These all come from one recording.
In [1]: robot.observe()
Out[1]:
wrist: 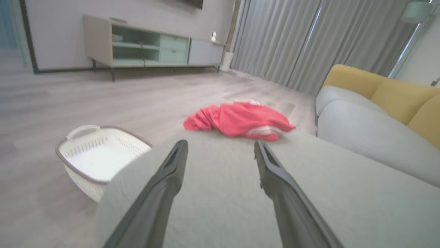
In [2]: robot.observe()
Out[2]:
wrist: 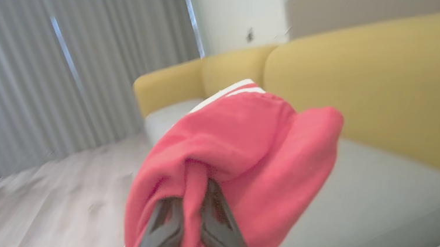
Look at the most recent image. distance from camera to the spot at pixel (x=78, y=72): 10.7 ft
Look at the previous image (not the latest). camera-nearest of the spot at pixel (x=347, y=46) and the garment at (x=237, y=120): the garment at (x=237, y=120)
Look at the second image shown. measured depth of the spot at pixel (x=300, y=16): 5.6 ft
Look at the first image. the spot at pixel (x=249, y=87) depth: 8.8 ft
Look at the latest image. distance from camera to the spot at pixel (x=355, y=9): 4.4 ft
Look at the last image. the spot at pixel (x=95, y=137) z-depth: 11.2 ft
